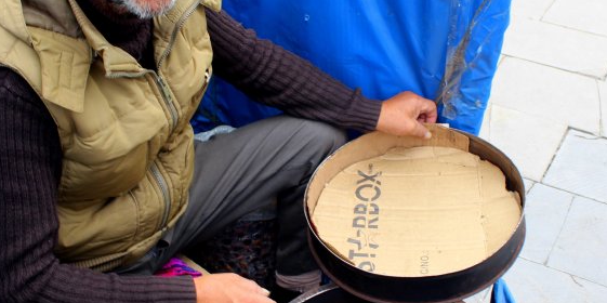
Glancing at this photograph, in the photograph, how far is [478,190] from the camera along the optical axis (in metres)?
2.28

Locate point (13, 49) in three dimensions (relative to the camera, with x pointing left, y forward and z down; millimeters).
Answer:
(630, 1695, -222)

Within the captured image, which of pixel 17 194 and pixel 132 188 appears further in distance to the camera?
pixel 132 188

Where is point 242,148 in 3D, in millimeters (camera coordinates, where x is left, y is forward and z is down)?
(189, 2431, -8)

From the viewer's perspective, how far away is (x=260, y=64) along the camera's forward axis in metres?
2.39

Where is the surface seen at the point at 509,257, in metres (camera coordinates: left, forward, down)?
(-0.54, 2.03, 0.28)

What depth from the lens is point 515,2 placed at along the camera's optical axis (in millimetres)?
4734

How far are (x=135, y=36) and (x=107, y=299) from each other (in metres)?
0.65

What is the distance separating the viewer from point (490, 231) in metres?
2.14

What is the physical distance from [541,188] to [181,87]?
76.9 inches

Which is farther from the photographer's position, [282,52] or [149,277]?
[282,52]

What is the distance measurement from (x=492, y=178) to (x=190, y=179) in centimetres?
89

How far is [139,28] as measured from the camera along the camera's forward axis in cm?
197

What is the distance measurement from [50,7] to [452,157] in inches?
49.6

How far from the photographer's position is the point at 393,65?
7.89 ft

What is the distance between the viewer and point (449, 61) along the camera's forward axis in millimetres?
2340

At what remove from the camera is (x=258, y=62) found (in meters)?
2.39

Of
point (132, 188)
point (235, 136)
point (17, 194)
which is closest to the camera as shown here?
point (17, 194)

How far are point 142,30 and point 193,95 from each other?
231mm

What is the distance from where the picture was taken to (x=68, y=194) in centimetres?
195

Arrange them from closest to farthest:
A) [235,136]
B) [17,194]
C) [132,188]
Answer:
[17,194] < [132,188] < [235,136]

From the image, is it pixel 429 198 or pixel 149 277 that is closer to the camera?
pixel 149 277

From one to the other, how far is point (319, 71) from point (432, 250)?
2.20ft
